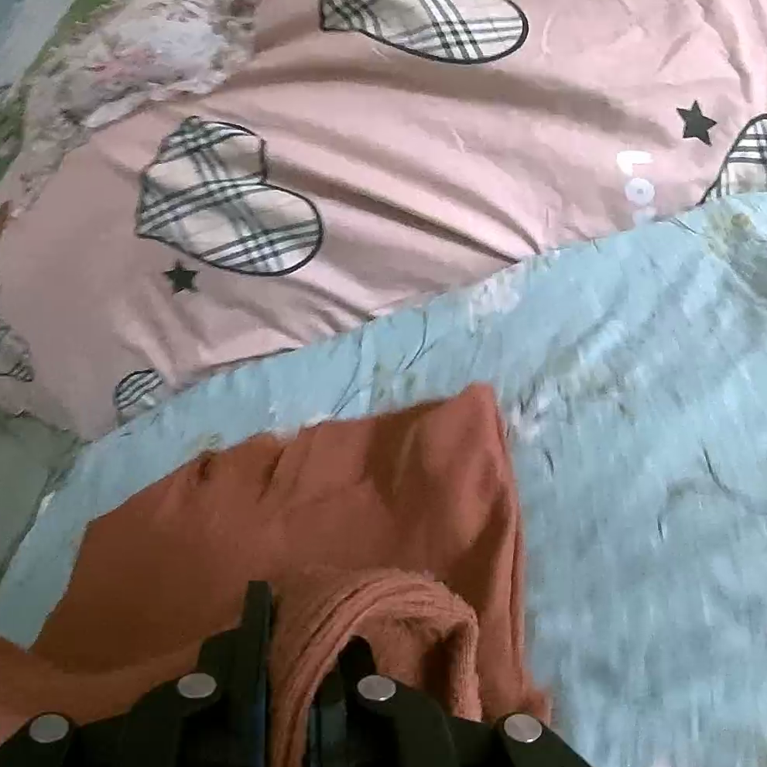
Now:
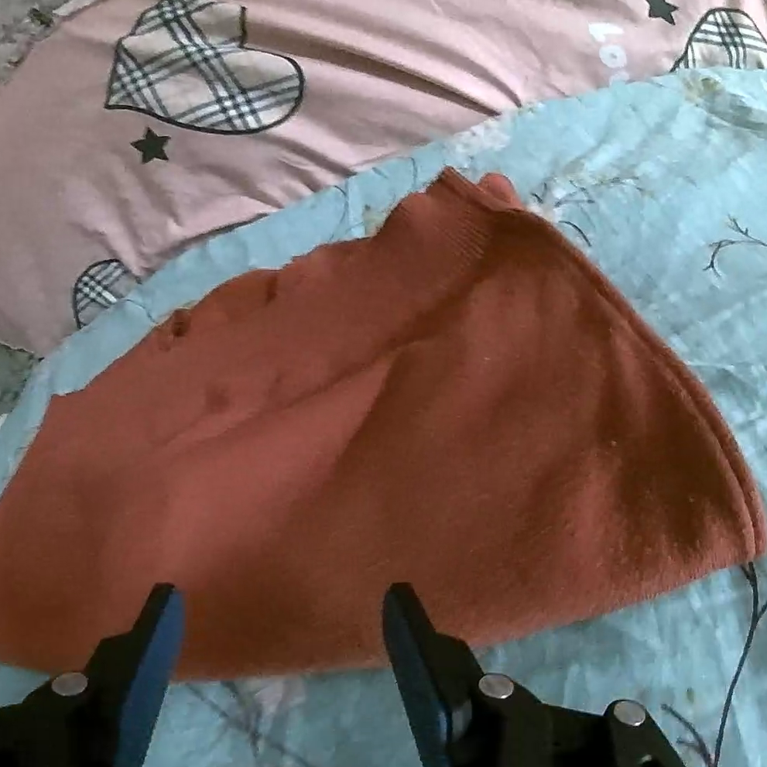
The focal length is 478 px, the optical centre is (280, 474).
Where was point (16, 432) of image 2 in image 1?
[64, 517]
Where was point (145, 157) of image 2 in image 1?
[176, 287]
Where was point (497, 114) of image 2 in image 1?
[513, 263]
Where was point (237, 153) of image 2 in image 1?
[262, 292]
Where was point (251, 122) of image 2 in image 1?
[273, 265]
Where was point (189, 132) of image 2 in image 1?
[215, 270]
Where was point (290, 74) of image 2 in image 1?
[310, 219]
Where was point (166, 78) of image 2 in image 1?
[190, 213]
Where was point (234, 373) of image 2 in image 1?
[241, 543]
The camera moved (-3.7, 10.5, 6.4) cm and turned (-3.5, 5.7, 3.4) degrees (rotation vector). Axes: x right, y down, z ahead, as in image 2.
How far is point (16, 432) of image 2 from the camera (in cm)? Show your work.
In image 1: (64, 517)
Lens distortion: too large to triangulate
Depth by eye ≈ 55.3 cm
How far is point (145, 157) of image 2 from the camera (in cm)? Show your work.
In image 1: (176, 287)
Lens distortion: too large to triangulate
Depth by eye ≈ 41.7 cm
